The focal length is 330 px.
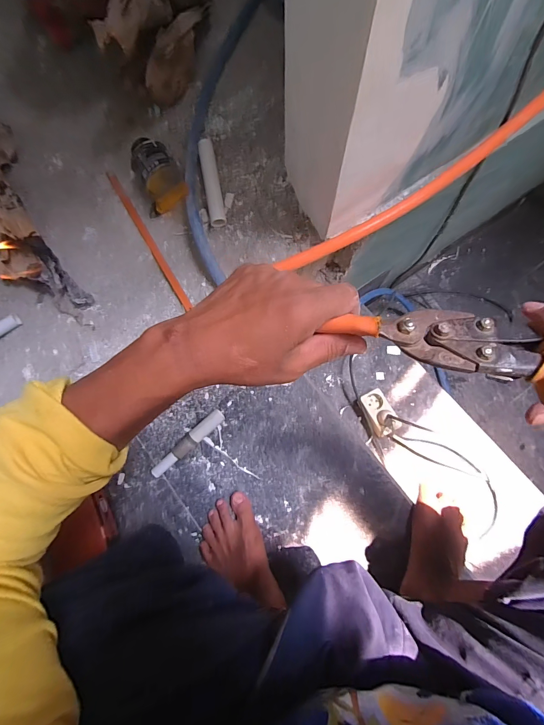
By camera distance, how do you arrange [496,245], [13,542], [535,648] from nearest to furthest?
[13,542] < [535,648] < [496,245]

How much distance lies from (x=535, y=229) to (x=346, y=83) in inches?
45.68

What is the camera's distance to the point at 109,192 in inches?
22.86

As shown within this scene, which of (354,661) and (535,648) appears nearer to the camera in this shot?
(535,648)

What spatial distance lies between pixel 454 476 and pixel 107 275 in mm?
861

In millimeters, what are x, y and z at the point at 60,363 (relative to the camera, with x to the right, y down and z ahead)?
(-325, 2, 517)

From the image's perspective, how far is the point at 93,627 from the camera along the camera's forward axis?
0.227 meters

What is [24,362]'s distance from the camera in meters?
0.507

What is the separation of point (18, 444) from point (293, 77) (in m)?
0.441

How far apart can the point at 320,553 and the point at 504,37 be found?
74.6 centimetres

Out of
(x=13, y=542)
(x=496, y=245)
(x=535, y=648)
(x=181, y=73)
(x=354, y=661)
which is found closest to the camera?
(x=13, y=542)

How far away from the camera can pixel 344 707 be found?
23.4cm

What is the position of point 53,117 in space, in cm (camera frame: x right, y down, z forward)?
(-39.9, -44.7, 60.7)

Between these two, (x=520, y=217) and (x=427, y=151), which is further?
(x=520, y=217)

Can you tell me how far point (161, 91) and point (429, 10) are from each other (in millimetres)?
474

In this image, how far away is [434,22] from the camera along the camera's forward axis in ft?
0.935

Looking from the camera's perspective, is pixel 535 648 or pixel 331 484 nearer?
pixel 535 648

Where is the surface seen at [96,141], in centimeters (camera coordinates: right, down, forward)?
(-31.3, -39.4, 59.5)

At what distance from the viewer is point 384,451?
815 mm

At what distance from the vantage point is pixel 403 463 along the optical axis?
818 millimetres

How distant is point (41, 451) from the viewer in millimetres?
208

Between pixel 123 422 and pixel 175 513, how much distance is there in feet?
1.520

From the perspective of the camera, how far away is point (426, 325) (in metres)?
0.237
